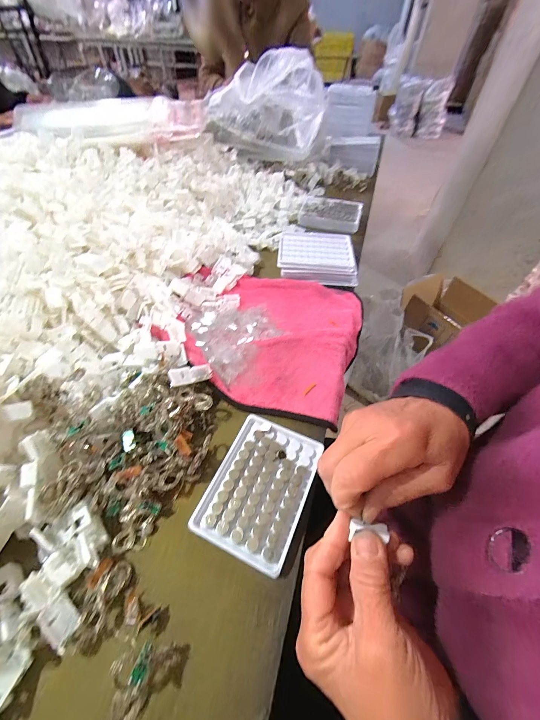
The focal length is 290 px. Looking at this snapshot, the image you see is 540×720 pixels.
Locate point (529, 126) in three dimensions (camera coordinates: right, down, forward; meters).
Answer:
(1.073, -0.968, 1.194)

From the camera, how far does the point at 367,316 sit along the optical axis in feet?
4.920

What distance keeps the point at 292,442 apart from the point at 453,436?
168 millimetres

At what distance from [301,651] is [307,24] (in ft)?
4.983

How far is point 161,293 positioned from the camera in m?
0.414

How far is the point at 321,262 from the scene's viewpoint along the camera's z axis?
0.499 m

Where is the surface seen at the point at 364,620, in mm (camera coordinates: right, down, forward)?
(56, 155, 172)

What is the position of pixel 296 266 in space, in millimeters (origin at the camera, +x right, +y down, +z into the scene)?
(45, -160, 494)

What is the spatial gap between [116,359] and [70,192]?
275 mm

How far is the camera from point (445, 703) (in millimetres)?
168

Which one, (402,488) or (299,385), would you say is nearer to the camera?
(402,488)

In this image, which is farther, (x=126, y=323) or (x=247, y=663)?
(x=126, y=323)

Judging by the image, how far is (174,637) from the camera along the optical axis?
23.5 cm

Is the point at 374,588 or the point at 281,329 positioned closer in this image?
the point at 374,588

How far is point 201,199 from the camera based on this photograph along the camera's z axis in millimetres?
583

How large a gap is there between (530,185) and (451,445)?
4.938 ft

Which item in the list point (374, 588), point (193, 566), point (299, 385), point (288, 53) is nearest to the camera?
point (374, 588)

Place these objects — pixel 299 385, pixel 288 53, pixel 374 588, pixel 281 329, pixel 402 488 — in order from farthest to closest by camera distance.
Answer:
pixel 288 53, pixel 281 329, pixel 299 385, pixel 402 488, pixel 374 588

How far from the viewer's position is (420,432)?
19.3 centimetres

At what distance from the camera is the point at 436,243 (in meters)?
1.698

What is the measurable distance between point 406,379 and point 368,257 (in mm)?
1746

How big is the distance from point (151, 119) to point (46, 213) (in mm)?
374

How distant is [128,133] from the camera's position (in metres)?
0.566
